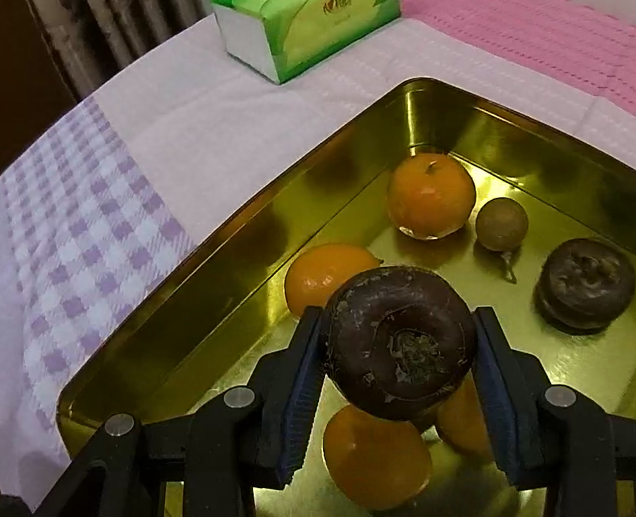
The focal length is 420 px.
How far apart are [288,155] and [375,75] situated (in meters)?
0.091

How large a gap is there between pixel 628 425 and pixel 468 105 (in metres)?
0.165

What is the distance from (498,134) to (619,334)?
0.371 feet

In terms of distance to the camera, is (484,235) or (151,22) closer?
(484,235)

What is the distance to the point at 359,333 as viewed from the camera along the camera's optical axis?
10.3 centimetres

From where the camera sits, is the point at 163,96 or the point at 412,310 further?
the point at 163,96

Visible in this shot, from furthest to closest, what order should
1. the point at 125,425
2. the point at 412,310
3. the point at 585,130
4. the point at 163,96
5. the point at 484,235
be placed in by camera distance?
the point at 163,96
the point at 585,130
the point at 484,235
the point at 412,310
the point at 125,425

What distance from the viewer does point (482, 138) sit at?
0.192 metres

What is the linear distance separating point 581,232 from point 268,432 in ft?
0.576

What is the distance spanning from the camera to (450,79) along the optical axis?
0.862 ft

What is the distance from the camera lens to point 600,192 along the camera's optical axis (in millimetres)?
154

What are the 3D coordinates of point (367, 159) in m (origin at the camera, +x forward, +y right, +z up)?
(0.209, 0.025, 0.051)

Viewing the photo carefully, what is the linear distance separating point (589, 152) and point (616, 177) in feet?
0.054

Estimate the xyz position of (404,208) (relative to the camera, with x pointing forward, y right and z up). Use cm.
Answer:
(18.3, 3.9, 2.2)

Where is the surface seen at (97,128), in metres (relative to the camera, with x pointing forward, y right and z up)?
(0.363, -0.229, 0.121)

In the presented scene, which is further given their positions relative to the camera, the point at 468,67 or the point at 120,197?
the point at 120,197

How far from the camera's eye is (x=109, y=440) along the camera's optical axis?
7.1 cm

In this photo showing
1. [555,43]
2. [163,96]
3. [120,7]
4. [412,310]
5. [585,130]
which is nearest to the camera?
[412,310]

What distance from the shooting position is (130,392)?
0.182 metres

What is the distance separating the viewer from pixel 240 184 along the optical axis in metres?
0.276

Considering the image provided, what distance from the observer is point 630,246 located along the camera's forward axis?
15.8 centimetres

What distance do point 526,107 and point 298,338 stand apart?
8.74 inches

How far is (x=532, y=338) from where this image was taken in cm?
16.1
